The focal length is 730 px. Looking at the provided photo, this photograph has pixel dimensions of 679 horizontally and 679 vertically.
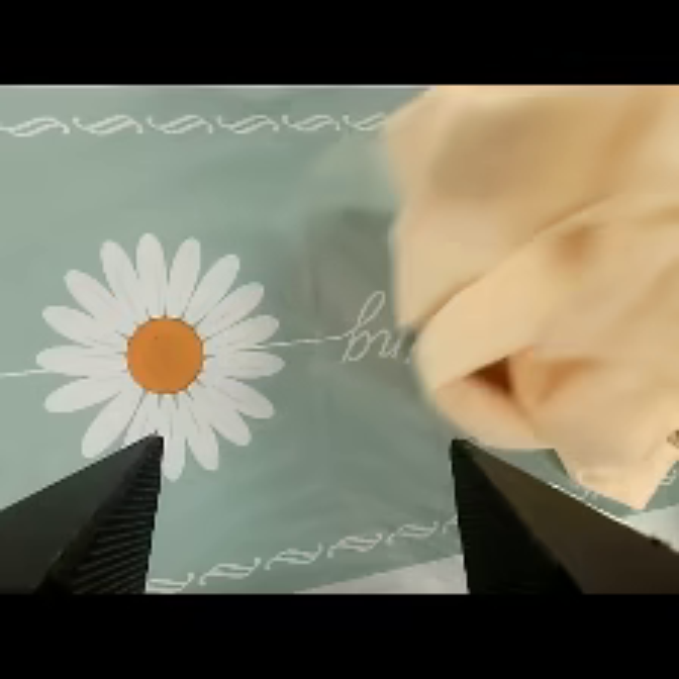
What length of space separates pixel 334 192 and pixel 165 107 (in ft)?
0.317

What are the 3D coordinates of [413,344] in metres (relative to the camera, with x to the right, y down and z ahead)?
(0.054, -0.004, 0.406)

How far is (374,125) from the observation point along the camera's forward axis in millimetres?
398

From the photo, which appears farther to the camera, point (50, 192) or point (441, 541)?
point (441, 541)

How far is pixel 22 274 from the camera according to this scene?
339mm

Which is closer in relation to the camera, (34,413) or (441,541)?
(34,413)

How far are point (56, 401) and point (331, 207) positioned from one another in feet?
0.563

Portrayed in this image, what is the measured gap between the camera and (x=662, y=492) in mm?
467

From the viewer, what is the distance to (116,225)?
1.157 ft

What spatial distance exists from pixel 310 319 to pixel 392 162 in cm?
10.0

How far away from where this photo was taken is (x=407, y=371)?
404 millimetres

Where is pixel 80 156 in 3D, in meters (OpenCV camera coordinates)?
(-0.113, -0.093, 0.347)

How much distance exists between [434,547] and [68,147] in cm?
28.5

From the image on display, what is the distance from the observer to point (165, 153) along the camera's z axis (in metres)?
0.360

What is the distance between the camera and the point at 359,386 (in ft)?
1.295

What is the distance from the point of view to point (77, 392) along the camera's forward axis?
1.135 ft

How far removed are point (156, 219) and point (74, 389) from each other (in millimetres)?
91

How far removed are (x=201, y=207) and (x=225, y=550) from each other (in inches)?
6.85

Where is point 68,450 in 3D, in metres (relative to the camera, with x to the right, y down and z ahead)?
(-0.117, 0.047, 0.344)

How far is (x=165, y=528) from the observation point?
0.360m
